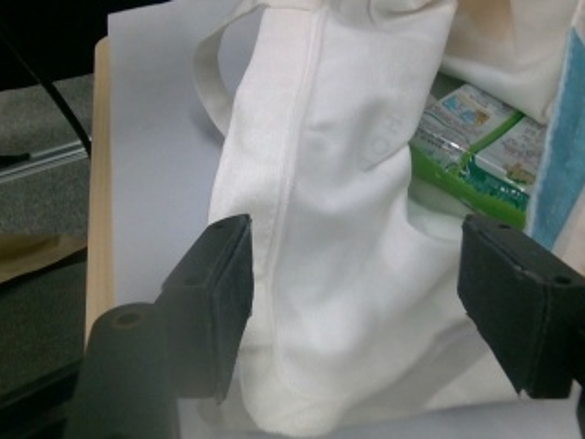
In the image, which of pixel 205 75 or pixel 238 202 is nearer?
pixel 238 202

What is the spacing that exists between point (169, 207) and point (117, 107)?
0.413 ft

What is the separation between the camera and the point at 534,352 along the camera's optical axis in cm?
7.0

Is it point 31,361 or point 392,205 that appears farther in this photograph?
point 31,361

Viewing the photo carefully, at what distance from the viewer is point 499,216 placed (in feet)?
0.653

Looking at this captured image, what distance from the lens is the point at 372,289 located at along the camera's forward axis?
17.2cm

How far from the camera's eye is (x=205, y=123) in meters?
0.315

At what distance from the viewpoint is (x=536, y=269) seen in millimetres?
72

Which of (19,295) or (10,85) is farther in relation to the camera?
(10,85)

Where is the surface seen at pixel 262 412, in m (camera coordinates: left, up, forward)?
(0.011, -0.074, 0.154)

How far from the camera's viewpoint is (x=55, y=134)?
1.312 m

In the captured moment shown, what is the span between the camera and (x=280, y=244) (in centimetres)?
15.7

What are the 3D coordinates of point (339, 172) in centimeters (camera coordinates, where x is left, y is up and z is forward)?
(-2.1, 2.1, 17.5)

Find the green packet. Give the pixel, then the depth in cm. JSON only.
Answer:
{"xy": [472, 169], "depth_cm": 21.3}

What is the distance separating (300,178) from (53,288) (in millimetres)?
316

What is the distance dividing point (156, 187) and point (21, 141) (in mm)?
1296

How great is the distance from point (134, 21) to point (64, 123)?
42.86 inches

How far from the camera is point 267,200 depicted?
158 mm
